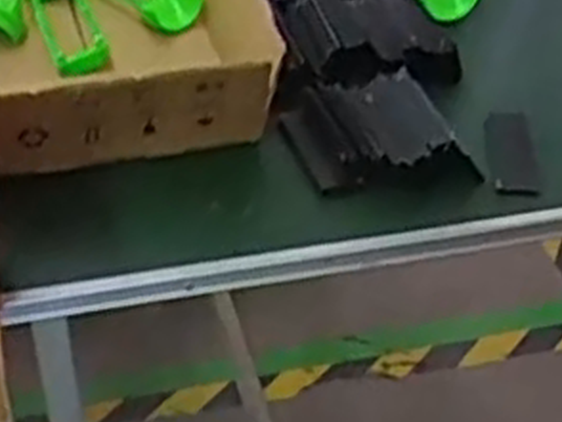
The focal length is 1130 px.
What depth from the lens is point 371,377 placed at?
1719mm

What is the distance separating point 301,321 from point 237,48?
87.2 cm

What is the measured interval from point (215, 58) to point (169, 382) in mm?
836

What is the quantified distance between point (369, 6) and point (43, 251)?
36.9 cm

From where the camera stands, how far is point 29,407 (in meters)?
0.880

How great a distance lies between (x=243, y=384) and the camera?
166.2cm

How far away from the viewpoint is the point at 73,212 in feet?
2.481

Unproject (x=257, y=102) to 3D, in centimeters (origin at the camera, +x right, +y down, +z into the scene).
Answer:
(-1.7, -7.5, 79.5)

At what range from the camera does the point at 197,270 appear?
730 mm

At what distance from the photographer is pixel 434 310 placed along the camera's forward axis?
1744 millimetres

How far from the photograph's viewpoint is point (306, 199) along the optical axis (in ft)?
2.593

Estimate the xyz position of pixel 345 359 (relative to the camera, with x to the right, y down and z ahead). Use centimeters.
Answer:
(9.8, 22.8, 172.4)

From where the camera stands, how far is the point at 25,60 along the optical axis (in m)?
0.902

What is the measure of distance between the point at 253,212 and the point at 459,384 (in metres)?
1.015

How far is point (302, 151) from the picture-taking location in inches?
32.44

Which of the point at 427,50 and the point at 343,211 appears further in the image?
the point at 427,50

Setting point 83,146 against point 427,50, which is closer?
point 83,146

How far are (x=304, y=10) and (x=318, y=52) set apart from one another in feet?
0.219

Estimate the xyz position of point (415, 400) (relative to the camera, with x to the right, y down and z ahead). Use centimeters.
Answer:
(20.4, 28.7, 171.1)

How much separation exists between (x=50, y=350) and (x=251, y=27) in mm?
286
